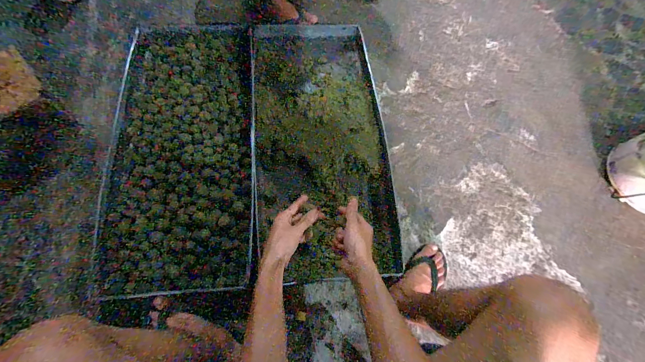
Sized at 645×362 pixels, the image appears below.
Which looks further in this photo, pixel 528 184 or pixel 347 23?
pixel 347 23

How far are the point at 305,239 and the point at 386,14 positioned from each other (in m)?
0.911

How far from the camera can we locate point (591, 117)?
0.920 m

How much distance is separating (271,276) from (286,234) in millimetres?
81

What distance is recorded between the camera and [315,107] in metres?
0.873

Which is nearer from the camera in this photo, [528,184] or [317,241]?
[317,241]

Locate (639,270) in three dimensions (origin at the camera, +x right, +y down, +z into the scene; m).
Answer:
(0.825, 0.232, 0.761)

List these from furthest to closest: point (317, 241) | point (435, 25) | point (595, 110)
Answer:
point (435, 25) > point (595, 110) > point (317, 241)

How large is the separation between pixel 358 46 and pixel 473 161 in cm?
52.1

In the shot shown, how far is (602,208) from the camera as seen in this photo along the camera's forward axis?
82.4 cm

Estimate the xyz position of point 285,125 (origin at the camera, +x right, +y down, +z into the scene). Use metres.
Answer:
(-0.104, -0.158, 0.835)

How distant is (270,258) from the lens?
0.505 metres

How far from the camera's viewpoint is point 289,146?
82.4 centimetres

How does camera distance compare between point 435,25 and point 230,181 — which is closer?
point 230,181

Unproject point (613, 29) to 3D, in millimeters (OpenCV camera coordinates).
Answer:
(1135, -592, 1141)

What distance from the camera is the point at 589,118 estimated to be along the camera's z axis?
0.923m

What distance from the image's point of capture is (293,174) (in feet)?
2.650

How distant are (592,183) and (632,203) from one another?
0.116 meters

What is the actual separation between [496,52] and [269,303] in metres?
1.104

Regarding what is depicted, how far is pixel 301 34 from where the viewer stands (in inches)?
38.08

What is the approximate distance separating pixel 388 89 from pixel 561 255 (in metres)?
0.675

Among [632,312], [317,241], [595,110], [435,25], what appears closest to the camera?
[317,241]

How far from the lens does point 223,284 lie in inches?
26.66
